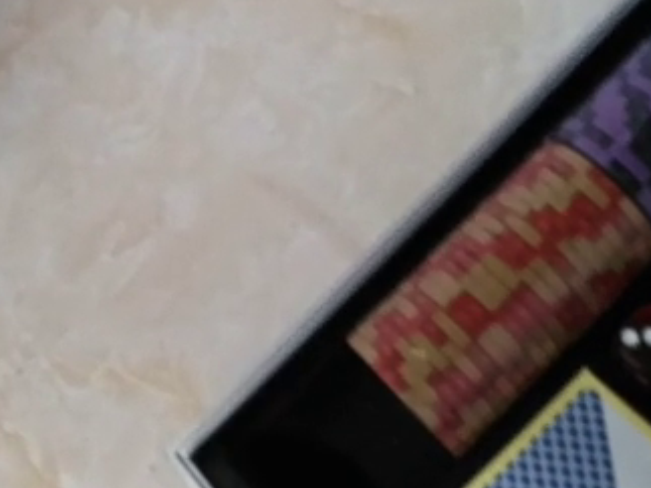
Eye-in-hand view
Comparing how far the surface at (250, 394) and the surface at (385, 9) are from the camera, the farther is the surface at (385, 9).
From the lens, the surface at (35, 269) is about 325 mm away.
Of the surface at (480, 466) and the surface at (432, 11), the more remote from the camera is the surface at (432, 11).
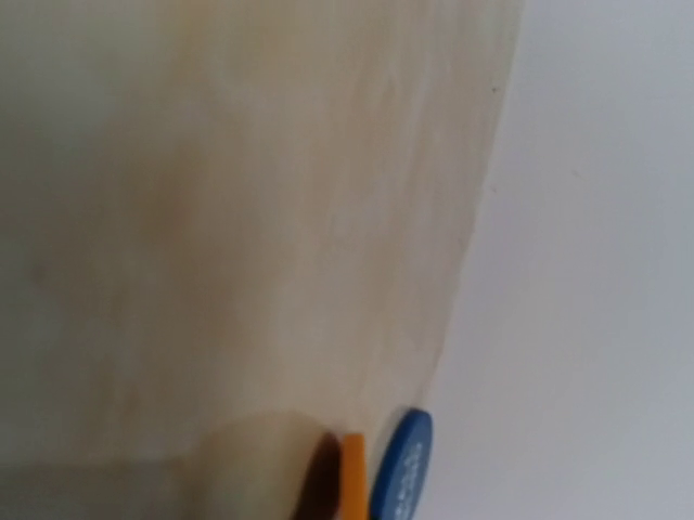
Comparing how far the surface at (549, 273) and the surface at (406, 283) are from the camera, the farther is the surface at (549, 273).
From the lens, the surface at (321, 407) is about 97 mm away.
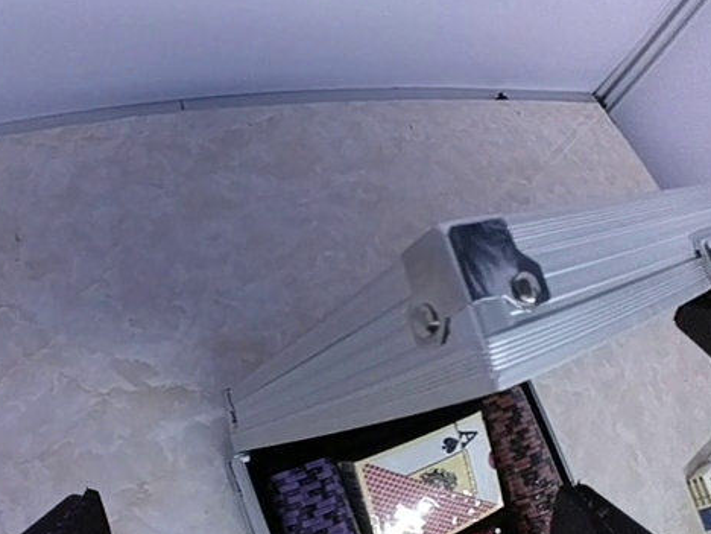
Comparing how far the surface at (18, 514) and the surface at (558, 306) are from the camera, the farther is the surface at (18, 514).
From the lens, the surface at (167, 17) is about 349 mm away.
